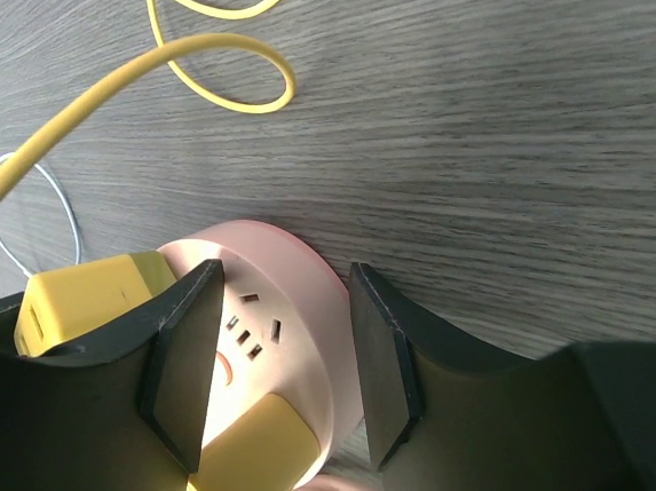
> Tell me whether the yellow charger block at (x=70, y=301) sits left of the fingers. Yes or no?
yes
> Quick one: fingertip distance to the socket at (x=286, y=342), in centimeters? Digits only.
2.3
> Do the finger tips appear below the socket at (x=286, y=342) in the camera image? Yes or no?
no
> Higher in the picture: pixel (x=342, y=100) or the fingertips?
pixel (x=342, y=100)
